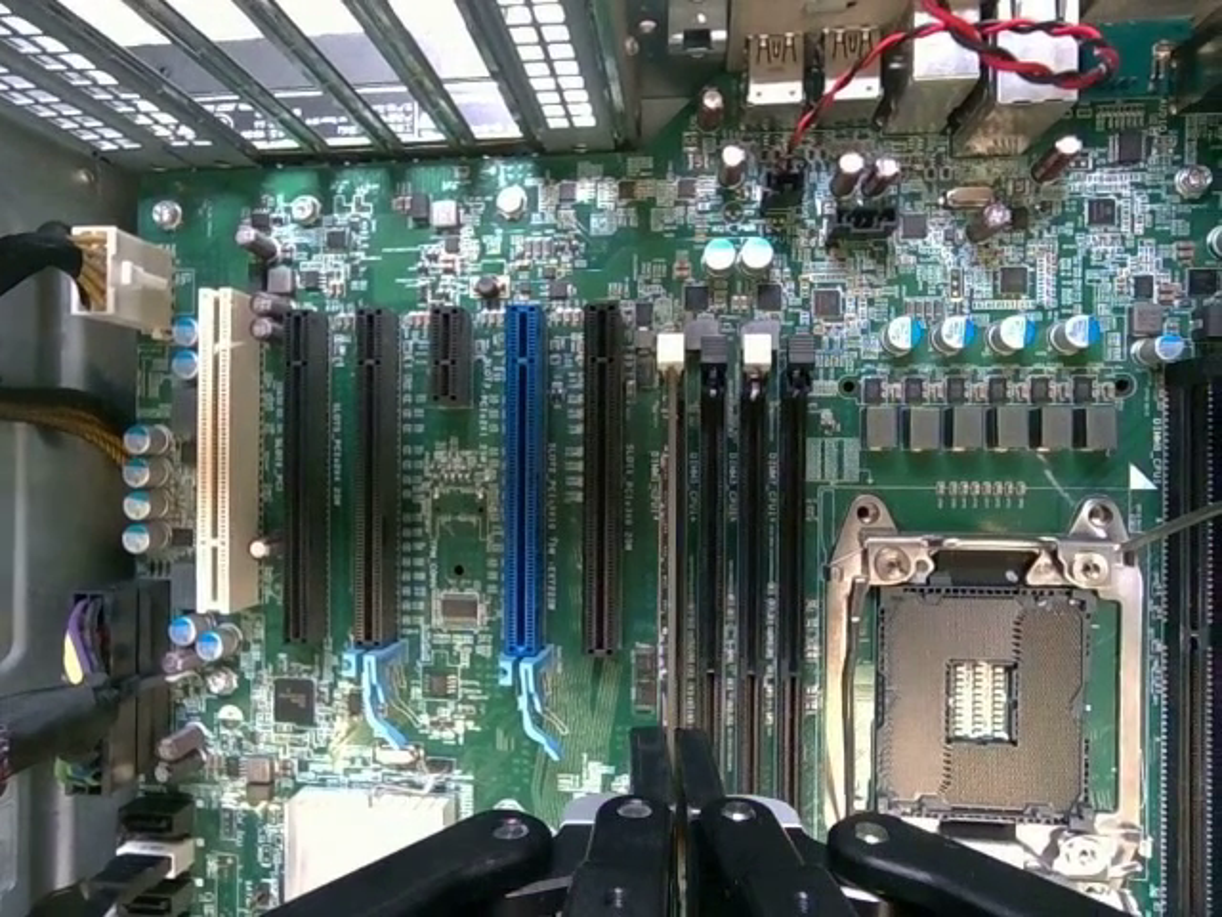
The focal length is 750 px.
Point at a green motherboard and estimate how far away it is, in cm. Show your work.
Location: (701, 482)
Endpoints: (259, 509), (1162, 506)
Size in the image = sqrt((1162 - 259)**2 + (509 - 506)**2) = 903 px
Actual size ~ 23.7 cm
Depth = focal length * actual size / size in the image = 750 * 23.7 / 903 = 19.7 cm
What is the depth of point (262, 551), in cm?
19.9
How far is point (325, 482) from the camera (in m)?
0.207
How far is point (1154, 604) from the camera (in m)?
0.185
